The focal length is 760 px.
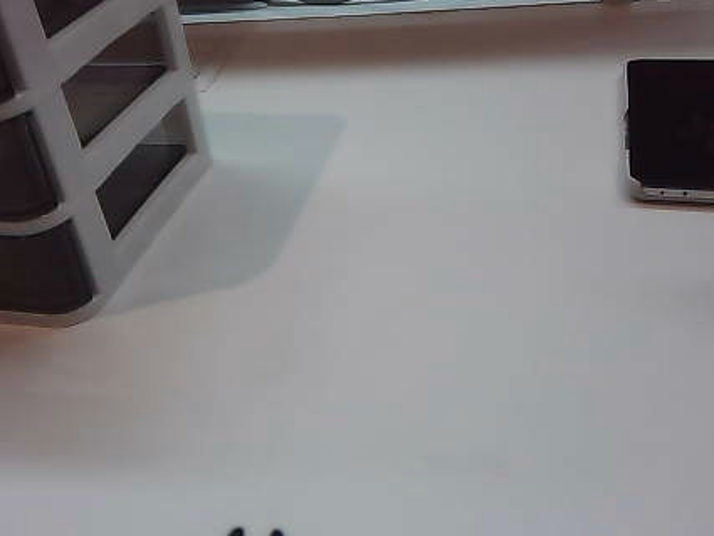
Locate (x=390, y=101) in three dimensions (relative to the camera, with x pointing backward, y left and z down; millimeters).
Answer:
(-521, -23, -113)

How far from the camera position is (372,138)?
1.566 feet

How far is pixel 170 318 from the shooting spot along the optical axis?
1.135 ft

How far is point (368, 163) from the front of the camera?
17.83 inches

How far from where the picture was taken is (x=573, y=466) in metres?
0.263

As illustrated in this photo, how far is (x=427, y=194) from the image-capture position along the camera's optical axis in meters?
0.419

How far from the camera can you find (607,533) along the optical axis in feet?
0.793

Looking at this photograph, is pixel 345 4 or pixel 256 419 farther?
pixel 345 4

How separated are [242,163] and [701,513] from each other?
0.315 meters

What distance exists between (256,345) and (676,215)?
0.711 ft

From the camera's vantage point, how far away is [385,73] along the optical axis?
22.18 inches

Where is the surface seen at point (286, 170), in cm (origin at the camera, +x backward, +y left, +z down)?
(-45.3, 4.2, -5.8)

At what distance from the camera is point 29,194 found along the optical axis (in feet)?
1.005

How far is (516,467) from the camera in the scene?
264mm

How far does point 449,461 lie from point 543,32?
43.2 cm

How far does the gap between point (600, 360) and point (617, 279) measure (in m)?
0.055

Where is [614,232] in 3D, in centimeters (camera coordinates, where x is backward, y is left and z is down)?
(-37.5, -12.4, -1.7)

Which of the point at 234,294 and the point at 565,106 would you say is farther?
the point at 565,106

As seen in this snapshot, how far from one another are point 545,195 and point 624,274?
0.249ft

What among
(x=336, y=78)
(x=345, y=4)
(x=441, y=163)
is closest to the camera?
(x=441, y=163)

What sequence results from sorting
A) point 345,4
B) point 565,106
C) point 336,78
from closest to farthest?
point 565,106 → point 336,78 → point 345,4

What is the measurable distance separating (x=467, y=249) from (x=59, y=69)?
0.200 meters
